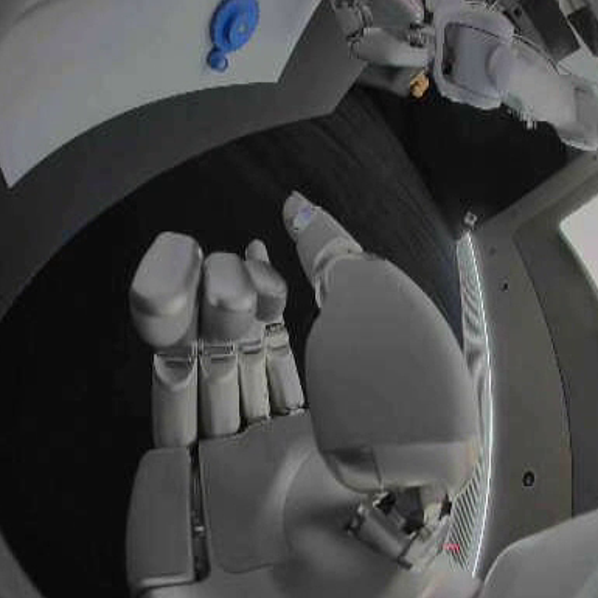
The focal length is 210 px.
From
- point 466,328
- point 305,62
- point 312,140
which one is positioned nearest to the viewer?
point 305,62

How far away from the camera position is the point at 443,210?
90.30 inches

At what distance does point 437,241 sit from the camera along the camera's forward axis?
1.887 metres

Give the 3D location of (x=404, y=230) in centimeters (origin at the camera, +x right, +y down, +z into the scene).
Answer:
(83.6, -43.1, 150.0)

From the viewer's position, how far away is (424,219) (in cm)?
181.1

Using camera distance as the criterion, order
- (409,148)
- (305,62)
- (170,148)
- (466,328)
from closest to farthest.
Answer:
1. (170,148)
2. (305,62)
3. (466,328)
4. (409,148)

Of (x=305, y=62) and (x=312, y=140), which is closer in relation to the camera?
(x=305, y=62)

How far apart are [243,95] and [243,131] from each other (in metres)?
0.084

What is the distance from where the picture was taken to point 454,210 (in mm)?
2246

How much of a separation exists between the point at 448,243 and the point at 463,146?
1029 millimetres

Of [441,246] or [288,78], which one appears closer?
[288,78]

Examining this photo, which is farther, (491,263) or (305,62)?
(491,263)

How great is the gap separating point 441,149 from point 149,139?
2.892m

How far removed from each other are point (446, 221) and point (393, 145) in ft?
3.883

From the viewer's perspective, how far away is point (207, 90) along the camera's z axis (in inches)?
8.11

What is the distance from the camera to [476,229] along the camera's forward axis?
2.236 metres

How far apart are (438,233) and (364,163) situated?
4.121 feet

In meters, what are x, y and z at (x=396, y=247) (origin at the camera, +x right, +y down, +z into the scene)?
(0.694, -0.290, 1.374)

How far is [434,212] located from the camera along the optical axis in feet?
6.724

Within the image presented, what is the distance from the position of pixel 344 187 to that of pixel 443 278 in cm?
136.0

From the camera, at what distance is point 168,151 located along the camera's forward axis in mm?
236

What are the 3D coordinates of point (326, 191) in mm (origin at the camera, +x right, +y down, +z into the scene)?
(152, -468, 1080)

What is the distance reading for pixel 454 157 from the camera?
1930 mm
